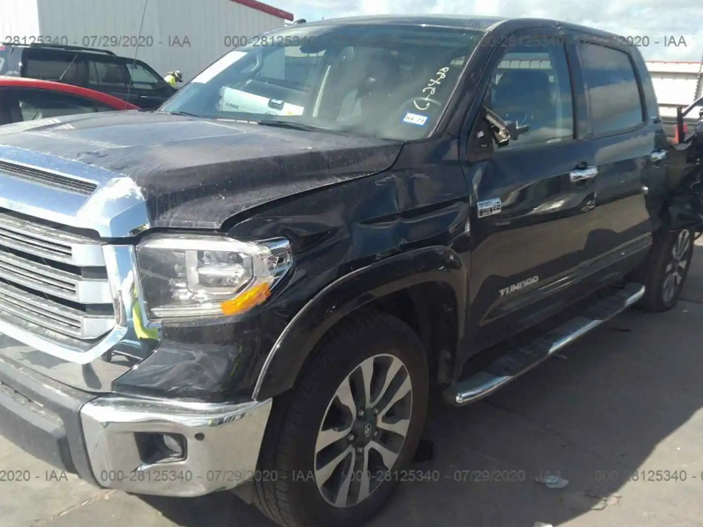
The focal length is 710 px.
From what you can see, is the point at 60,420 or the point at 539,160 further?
the point at 539,160

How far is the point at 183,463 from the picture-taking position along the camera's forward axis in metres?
2.17

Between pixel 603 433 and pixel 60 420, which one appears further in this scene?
pixel 603 433

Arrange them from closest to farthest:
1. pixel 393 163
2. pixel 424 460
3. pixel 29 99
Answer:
1. pixel 393 163
2. pixel 424 460
3. pixel 29 99

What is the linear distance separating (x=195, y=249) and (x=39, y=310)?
0.64 metres

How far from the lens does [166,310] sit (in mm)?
2140

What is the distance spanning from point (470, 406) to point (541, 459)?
615 millimetres

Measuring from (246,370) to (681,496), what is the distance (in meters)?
2.31

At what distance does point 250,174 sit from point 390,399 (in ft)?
3.51

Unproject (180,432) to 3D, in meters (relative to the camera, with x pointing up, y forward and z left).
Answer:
(-0.51, 2.11, 0.51)

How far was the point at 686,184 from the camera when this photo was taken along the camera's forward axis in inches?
227

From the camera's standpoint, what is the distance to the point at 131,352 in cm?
215

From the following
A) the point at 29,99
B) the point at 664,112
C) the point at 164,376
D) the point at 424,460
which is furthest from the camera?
the point at 664,112

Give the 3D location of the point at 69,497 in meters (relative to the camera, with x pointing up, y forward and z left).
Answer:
(-1.01, 2.99, 1.22)

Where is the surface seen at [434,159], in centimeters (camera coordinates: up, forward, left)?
(42, 288, -33)

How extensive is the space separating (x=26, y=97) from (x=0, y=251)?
3728 mm

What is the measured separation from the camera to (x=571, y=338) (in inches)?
153

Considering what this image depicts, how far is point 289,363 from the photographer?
222cm

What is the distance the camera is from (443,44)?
3387 mm

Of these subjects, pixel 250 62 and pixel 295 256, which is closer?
pixel 295 256

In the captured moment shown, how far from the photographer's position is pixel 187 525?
2.86m

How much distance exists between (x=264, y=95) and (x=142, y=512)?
2047mm

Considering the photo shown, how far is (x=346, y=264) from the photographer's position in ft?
7.81
